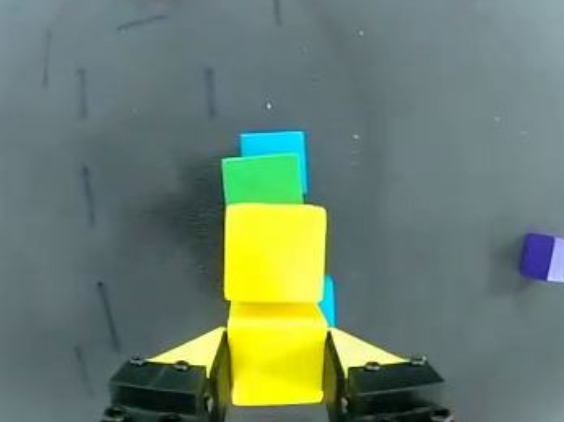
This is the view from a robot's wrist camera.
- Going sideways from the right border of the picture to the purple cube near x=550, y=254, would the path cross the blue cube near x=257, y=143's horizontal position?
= no
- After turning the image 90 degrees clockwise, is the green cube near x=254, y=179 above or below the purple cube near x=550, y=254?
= above
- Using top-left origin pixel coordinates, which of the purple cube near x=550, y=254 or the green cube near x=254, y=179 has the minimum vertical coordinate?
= the green cube
